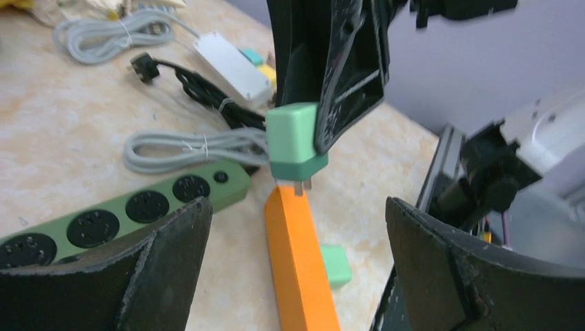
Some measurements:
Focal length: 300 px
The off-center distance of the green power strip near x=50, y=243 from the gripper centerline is nineteen centimetres to the left.
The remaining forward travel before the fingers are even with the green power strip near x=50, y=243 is two centimetres.
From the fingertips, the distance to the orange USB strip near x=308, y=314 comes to thirteen centimetres.
